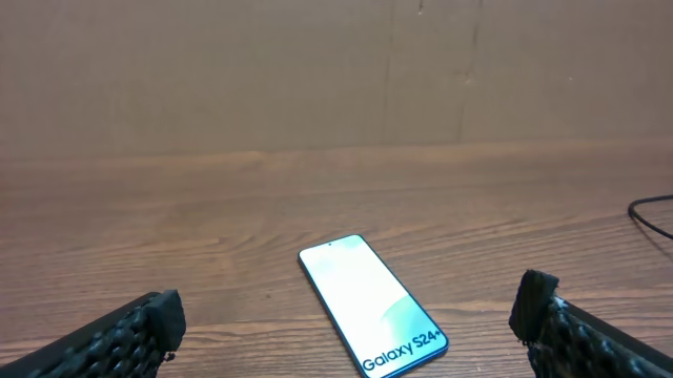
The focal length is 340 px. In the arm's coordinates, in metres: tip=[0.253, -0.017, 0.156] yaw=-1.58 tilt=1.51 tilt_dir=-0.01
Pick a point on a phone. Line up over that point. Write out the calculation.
Phone: pixel (393, 339)
Going straight down, the gripper lands: below the image
Gap right in the image ≈ 0.048 m
Gap up in the image ≈ 0.108 m
Image right, in the arm's axes = (cos(yaw), sin(yaw)) = (cos(-1.58), sin(-1.58)) = (-0.009, -1.000)
Image up, in the arm's axes = (-sin(yaw), cos(yaw)) = (1.000, -0.009)
Move = gap right * image right + gap up * image up = 0.048 * (-0.009, -1.000) + 0.108 * (1.000, -0.009) = (0.108, -0.049) m
New position = tip + move = (0.253, -0.017) + (0.108, -0.049) = (0.361, -0.066) m
Length of the move = sqrt(0.108^2 + (-0.049)^2) = 0.119 m
Lined up before the move (within 0.02 m)? 0.119 >= 0.02, so no
